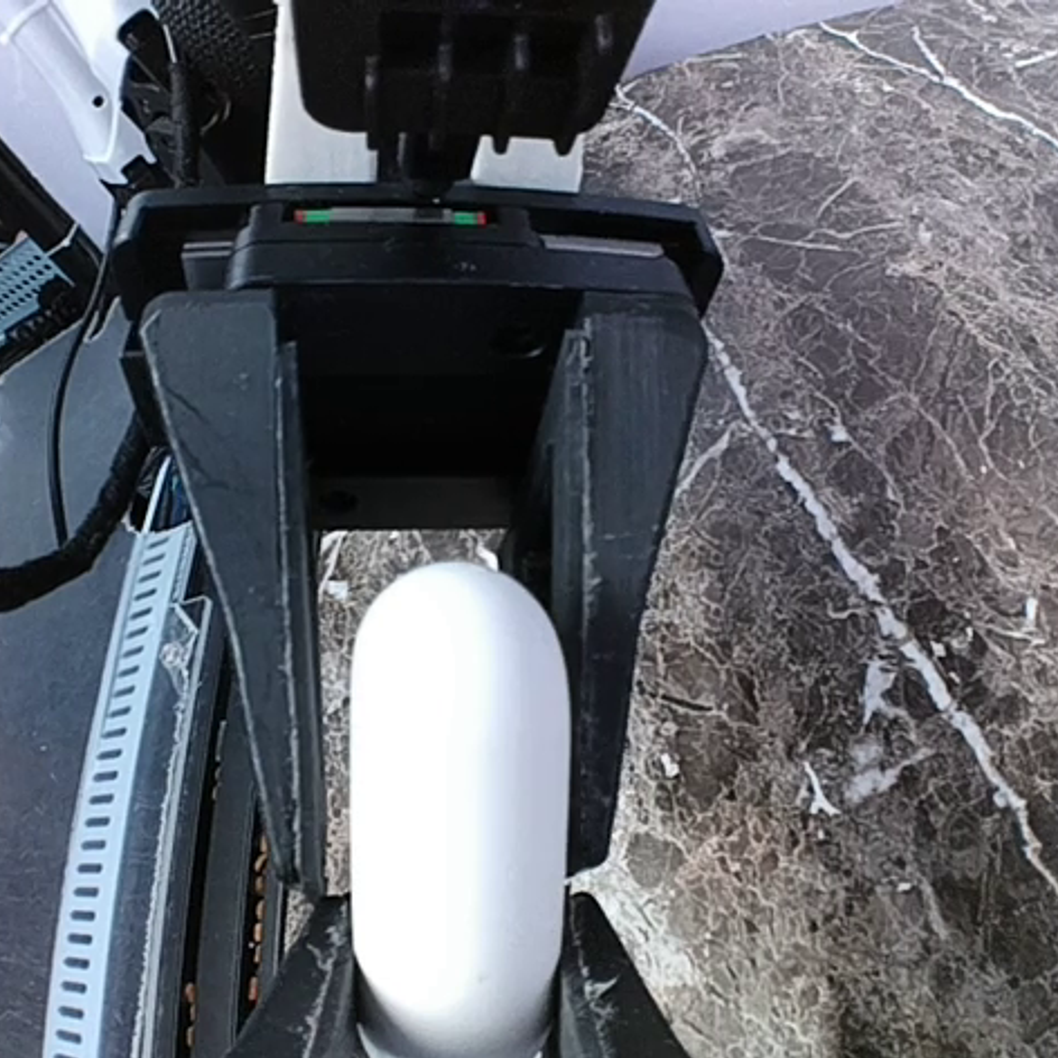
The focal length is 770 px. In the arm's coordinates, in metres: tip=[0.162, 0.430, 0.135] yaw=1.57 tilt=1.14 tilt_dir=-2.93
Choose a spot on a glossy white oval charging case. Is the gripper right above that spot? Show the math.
Glossy white oval charging case: at (456, 785)
Going straight down, the gripper lands at: (454, 930)
Error right in the picture ≈ 0.014 m
Error up in the picture ≈ 0.010 m
Picture right, in the arm's axes = (cos(yaw), sin(yaw)) = (cos(1.57), sin(1.57)) = (0.001, 1.000)
Picture up, in the arm's axes = (-sin(yaw), cos(yaw)) = (-1.000, 0.001)
Move = error right × picture right + error up × picture up = 0.014 × (0.001, 1.000) + 0.010 × (-1.000, 0.001) = (-0.010, 0.014) m
New position = tip + move = (0.162, 0.430) + (-0.010, 0.014) = (0.152, 0.444) m
Distance to move = √((-0.010)² + 0.014²) = 0.017 m
Lined up (within 0.02 m)? 0.017 < 0.02, so yes
